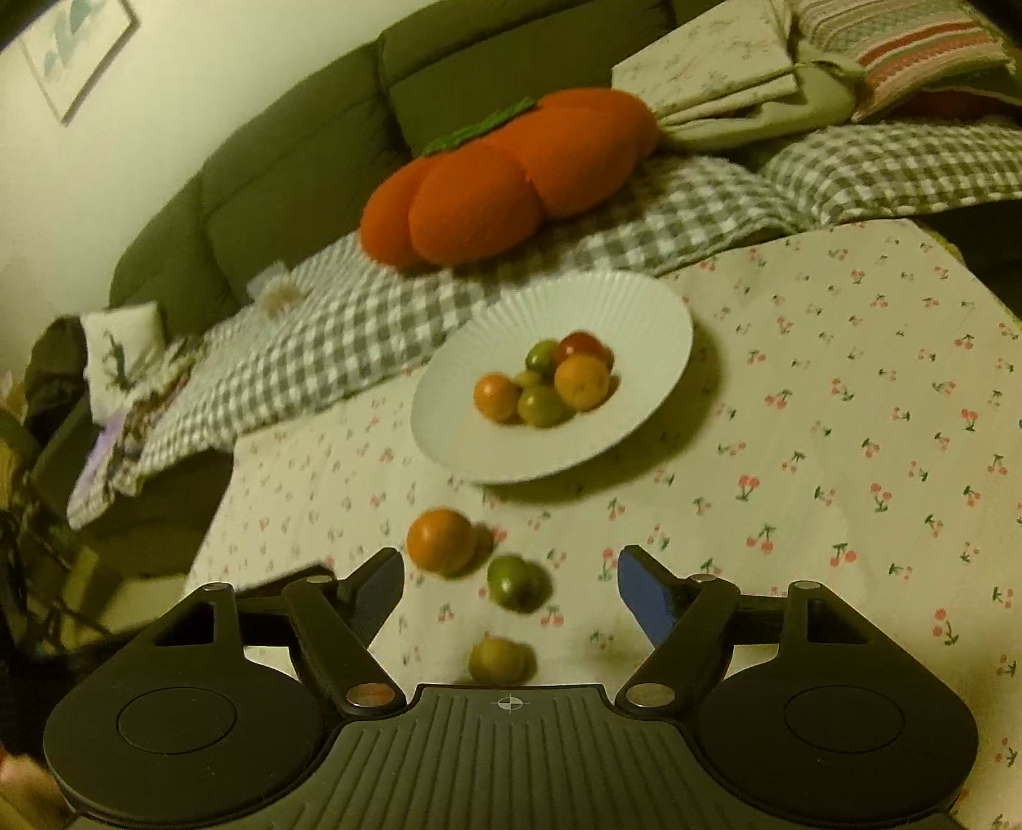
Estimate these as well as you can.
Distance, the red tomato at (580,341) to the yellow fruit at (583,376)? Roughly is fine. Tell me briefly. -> That's roughly 41 mm.
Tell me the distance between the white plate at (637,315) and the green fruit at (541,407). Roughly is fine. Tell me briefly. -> 101 mm or so.
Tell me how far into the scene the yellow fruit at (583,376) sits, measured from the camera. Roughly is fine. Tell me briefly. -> Around 298 mm.
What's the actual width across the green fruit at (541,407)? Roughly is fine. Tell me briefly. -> I'd estimate 29 mm.
